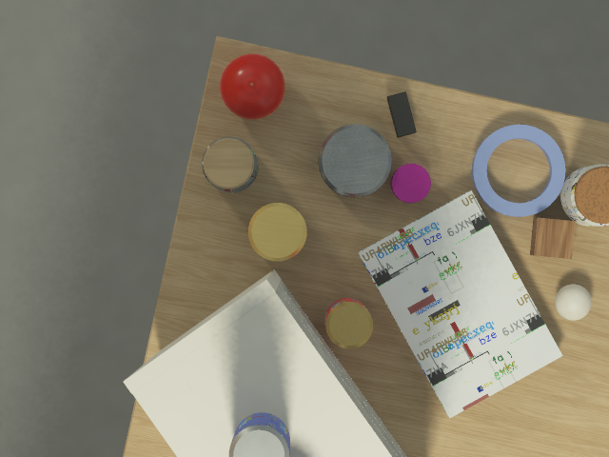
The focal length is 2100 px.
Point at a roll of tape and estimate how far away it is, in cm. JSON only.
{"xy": [550, 154], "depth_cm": 244.8}
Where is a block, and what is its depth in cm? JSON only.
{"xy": [552, 238], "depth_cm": 242.8}
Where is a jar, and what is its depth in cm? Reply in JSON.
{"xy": [229, 165], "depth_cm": 235.2}
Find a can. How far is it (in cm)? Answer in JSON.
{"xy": [348, 323], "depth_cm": 233.8}
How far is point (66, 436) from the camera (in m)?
3.416
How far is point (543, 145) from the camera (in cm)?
244.8
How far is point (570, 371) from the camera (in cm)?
247.2
